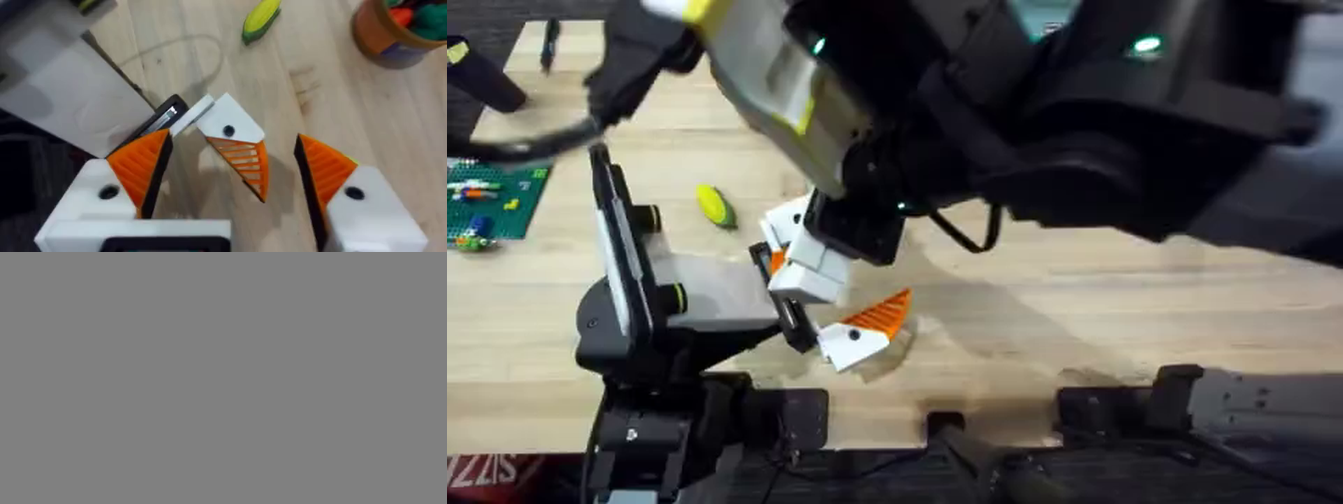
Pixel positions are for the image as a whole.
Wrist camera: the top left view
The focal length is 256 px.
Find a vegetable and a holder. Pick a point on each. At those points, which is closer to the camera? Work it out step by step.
Vegetable: at (262, 18), depth ≈ 40.3 cm
Holder: at (230, 122), depth ≈ 22.3 cm
Depths: 22.3 < 40.3
Answer: holder
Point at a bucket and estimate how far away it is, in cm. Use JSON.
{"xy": [391, 29], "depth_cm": 34.3}
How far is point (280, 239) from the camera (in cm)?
38.2
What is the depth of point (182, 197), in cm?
38.8
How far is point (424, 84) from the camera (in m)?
0.425
